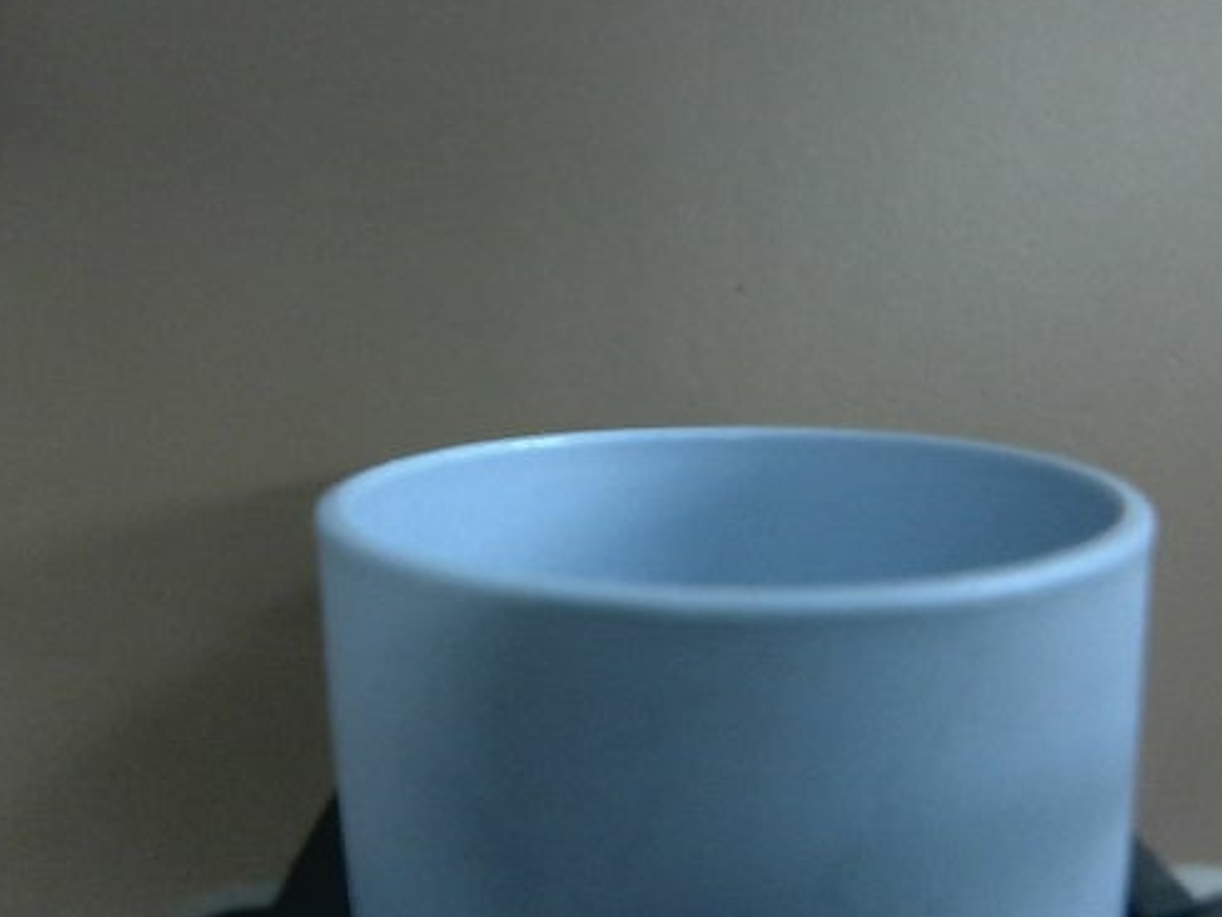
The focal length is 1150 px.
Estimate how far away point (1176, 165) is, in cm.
19.2
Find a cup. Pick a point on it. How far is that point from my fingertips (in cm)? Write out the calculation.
Where the fingertips would meet: pixel (694, 782), depth: about 16.0 cm
Cup: pixel (684, 692), depth: about 9.0 cm
Forward = object depth - fingertip depth = 9.0 - 16.0 = -7.0 cm
Right of the fingertips: about -0.6 cm
Down from the fingertips: about -3.2 cm
Straight-line distance = sqrt(forward^2 + right^2 + down^2) = sqrt((-7.0)^2 + (-0.6)^2 + (-3.2)^2) = 7.7 cm
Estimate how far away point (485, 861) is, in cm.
9.4
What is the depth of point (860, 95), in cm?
17.3
